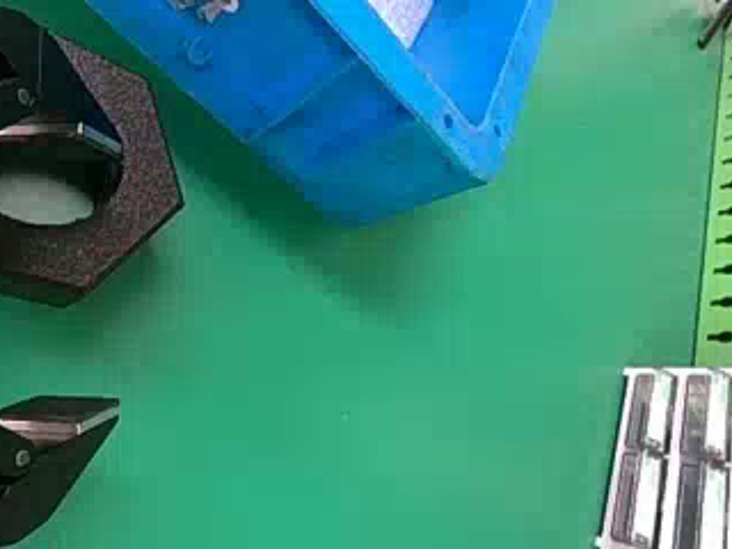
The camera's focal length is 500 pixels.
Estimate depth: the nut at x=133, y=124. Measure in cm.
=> I'd say 17 cm.
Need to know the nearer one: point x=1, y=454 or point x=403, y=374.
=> That's point x=1, y=454.
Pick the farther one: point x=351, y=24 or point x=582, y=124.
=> Point x=582, y=124 is the farther one.
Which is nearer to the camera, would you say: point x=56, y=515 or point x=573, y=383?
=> Point x=56, y=515 is the nearer one.
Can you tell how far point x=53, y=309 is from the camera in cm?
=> Approximately 19 cm.
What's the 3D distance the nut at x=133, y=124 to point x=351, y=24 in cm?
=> 9 cm or so.
